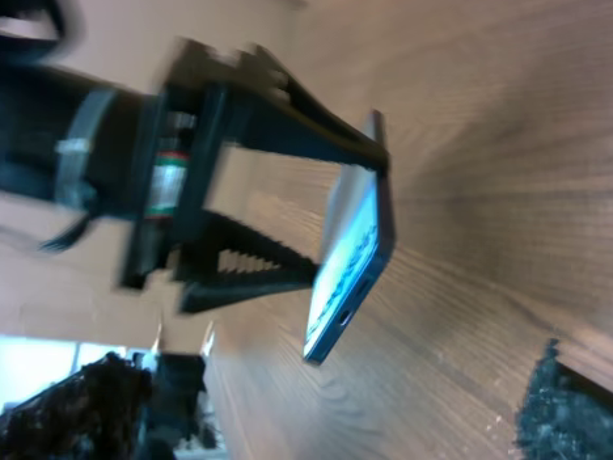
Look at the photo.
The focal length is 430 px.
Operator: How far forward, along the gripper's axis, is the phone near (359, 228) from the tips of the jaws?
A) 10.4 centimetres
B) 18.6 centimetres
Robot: A
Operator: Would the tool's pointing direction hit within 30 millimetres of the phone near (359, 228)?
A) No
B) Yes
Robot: B
